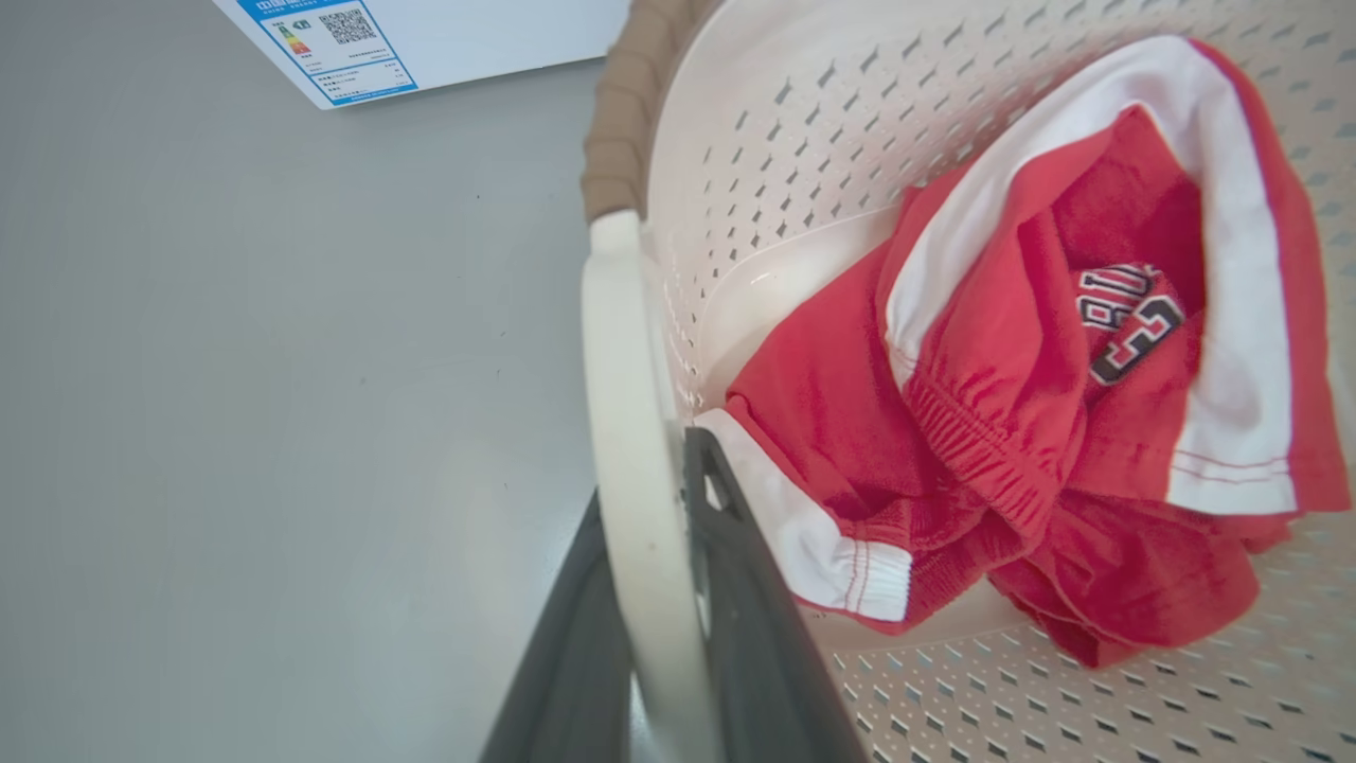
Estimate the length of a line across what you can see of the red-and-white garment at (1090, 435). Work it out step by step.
True span ≈ 18.2 cm
Edge pixels: (917, 190), (1225, 624)
Span in the image = √((1225 - 917)² + (624 - 190)²) = 532 px
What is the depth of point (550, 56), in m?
0.221
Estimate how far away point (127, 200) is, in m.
0.219
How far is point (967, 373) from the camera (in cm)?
15.0
